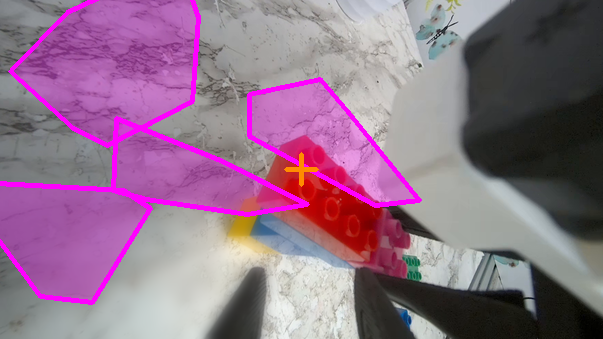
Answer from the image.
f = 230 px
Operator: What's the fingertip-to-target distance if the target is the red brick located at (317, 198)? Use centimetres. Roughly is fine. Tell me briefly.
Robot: Around 3 centimeters to the red brick located at (317, 198).
